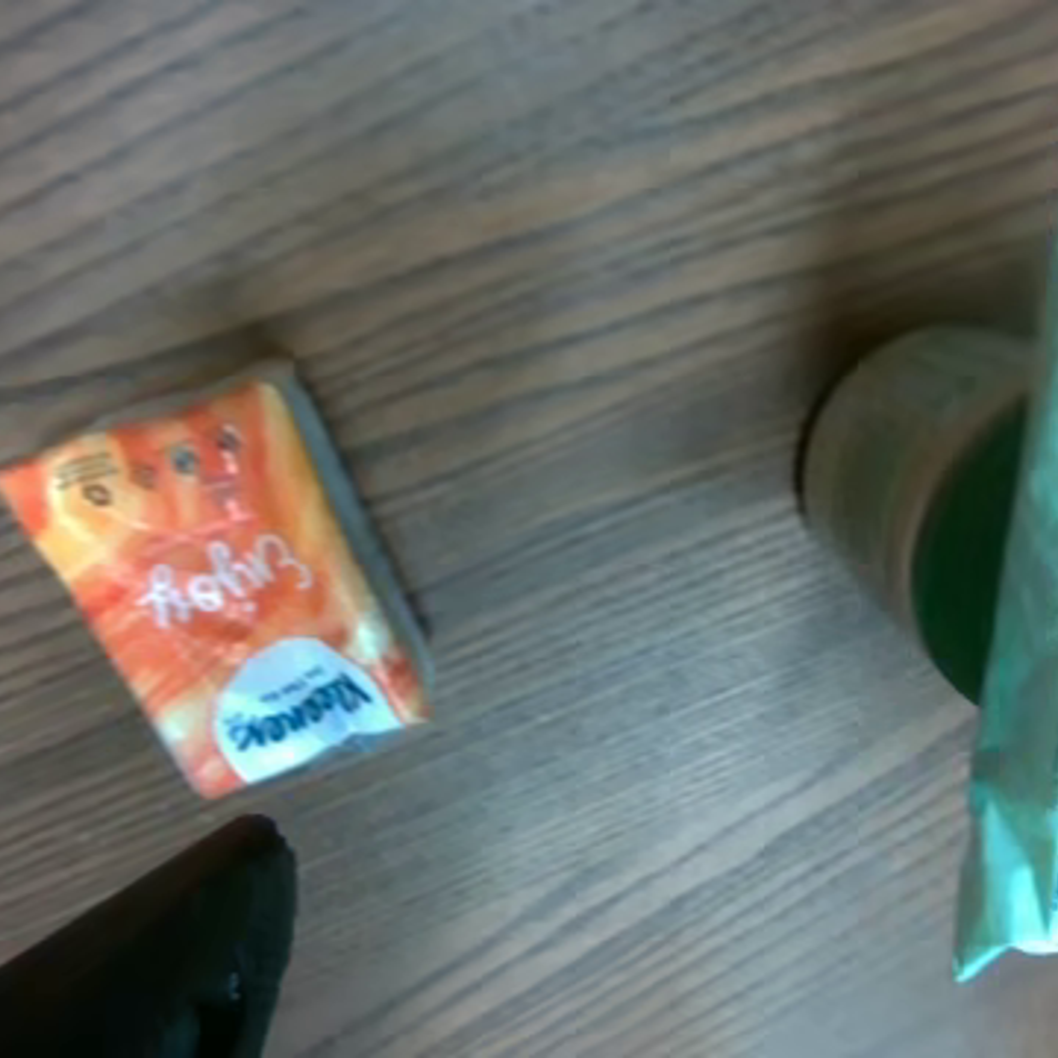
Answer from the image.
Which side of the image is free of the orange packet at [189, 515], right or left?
right
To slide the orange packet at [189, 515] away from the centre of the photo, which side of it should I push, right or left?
right
